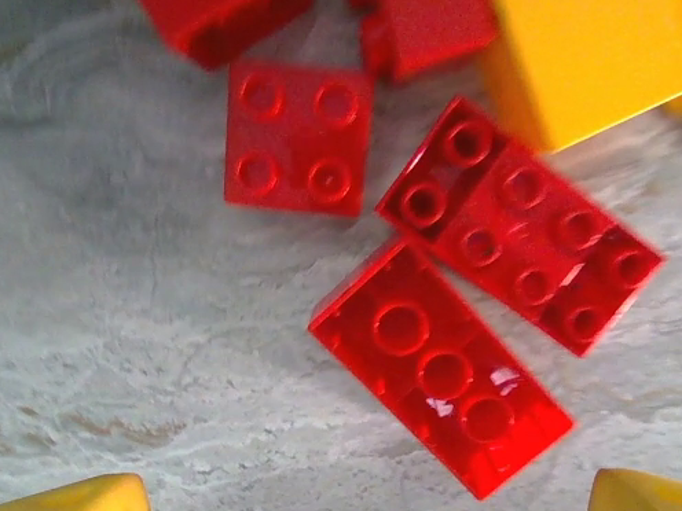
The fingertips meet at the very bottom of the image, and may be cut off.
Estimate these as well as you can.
left-right and up-down from the gripper axis to the yellow brick @ column 594, row 48 = right: 4.4 centimetres / up: 7.1 centimetres
forward reach from the jaw tips to the yellow brick @ column 594, row 48 = 4.7 centimetres
